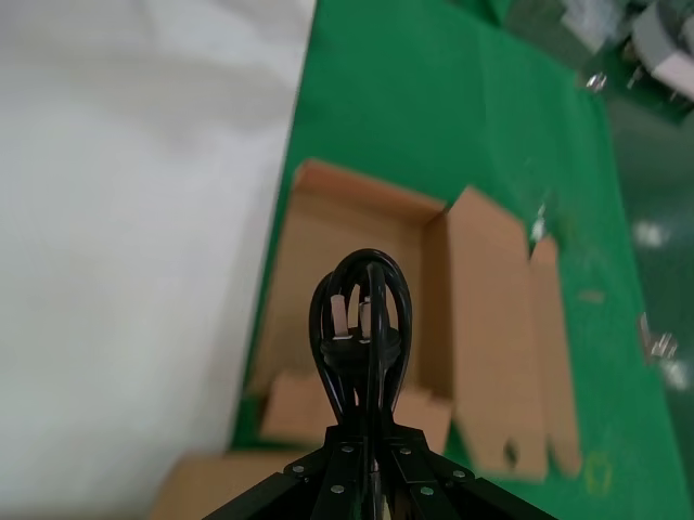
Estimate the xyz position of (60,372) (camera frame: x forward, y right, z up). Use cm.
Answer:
(32.3, -22.2, -8.4)

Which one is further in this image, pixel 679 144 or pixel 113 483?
pixel 679 144

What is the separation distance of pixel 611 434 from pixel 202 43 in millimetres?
703

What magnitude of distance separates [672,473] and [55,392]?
2.334ft

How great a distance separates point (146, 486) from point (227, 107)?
1.264 feet

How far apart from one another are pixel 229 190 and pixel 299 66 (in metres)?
0.222

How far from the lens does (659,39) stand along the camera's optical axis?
227.5cm

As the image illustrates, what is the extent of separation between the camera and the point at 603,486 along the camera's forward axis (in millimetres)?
502

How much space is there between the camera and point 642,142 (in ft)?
7.686

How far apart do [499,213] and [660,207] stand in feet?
7.227

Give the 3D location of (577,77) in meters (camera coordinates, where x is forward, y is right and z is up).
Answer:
(0.837, 0.454, 0.369)

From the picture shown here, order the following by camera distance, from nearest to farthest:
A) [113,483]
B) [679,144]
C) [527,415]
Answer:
1. [113,483]
2. [527,415]
3. [679,144]

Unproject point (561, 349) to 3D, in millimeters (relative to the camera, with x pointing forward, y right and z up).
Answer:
(558, 280, -115)

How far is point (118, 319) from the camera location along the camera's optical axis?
0.354 m

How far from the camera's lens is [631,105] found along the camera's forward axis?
7.983 feet

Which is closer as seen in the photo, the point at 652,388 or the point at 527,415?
the point at 527,415

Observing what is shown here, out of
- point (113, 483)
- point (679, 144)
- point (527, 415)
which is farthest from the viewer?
point (679, 144)

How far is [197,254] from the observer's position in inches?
15.92

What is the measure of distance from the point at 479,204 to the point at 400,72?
24.9cm

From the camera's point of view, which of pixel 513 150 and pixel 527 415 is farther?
pixel 513 150

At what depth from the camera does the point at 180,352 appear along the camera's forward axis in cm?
36.6

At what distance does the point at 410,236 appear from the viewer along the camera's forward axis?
528 millimetres

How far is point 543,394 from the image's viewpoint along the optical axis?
0.519 metres
